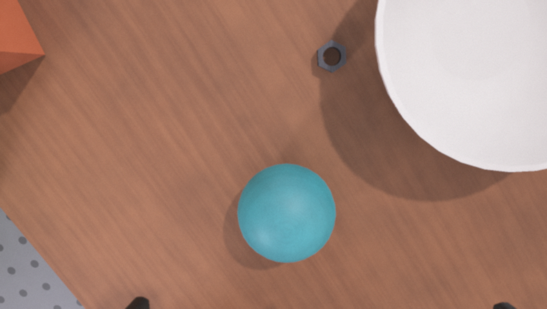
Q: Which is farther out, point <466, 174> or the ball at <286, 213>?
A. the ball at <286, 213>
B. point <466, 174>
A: B.
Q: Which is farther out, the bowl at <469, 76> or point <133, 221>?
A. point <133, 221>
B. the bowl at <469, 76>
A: A.
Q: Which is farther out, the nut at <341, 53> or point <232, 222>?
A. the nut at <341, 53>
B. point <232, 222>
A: B.
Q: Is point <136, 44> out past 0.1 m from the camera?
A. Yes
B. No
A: A.
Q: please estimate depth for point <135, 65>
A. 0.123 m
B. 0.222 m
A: B.
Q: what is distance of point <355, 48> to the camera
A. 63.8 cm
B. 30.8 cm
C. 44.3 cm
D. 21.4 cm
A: D.
